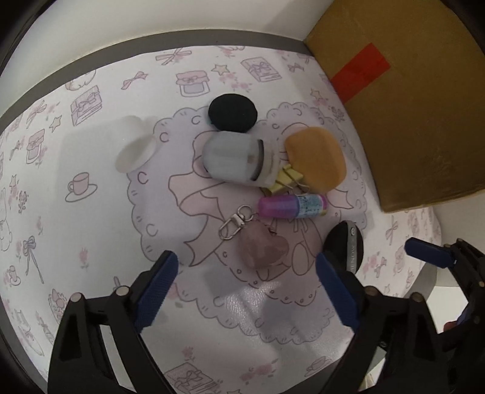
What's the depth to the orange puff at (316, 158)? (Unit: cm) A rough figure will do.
15 centimeters.
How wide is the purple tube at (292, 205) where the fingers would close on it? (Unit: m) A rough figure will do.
0.02 meters.
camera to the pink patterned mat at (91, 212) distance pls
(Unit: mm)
101 millimeters.
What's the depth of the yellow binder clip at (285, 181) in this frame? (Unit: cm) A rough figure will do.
14 centimeters.
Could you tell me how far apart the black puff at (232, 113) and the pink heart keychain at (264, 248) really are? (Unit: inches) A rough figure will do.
4 inches.
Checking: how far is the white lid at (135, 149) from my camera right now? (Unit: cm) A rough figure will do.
10 centimeters.
